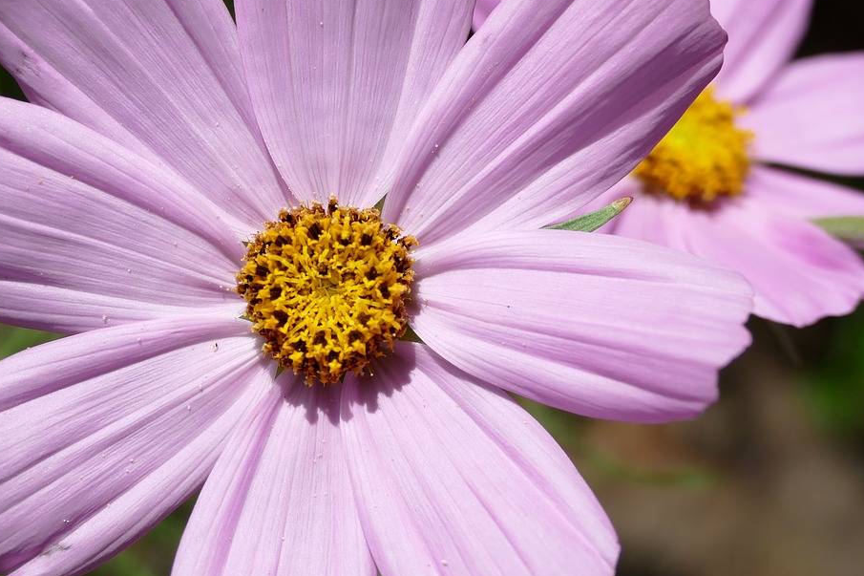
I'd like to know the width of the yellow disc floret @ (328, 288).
Approximately 1.5 centimetres
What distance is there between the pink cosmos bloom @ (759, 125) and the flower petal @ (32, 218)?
Approximately 8.6 centimetres
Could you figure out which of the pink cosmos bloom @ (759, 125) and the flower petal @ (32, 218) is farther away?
The pink cosmos bloom
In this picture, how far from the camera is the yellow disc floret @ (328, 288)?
Approximately 11.3 centimetres
